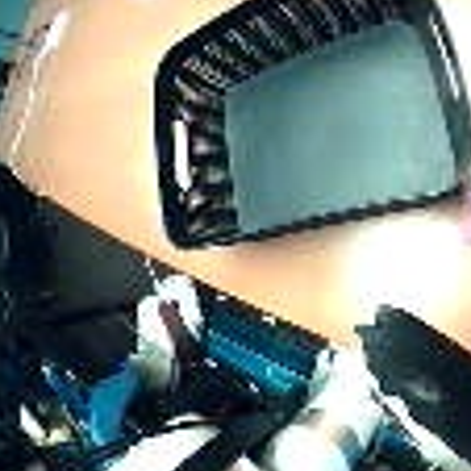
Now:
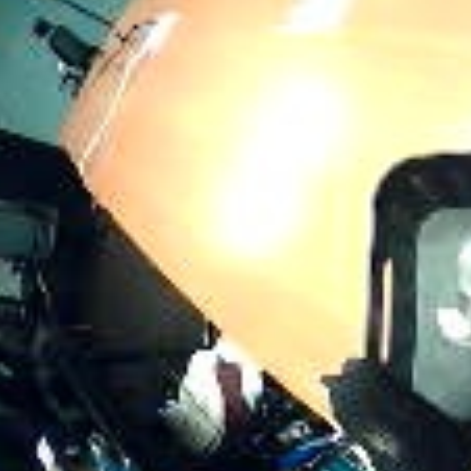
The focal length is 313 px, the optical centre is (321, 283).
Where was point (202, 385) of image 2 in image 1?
[151, 330]
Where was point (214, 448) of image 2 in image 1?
[175, 385]
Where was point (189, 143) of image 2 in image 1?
[86, 107]
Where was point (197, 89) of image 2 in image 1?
[88, 64]
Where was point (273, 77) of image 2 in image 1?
[135, 36]
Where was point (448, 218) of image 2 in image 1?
[244, 88]
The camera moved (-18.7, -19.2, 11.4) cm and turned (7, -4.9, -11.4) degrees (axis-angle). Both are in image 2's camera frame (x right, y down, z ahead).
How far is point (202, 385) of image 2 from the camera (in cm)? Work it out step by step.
In image 1: (151, 330)
Lens distortion: too large to triangulate
Depth ≈ 117.0 cm
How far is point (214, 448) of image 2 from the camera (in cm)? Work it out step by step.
In image 1: (175, 385)
Lens distortion: too large to triangulate
Depth ≈ 110.5 cm
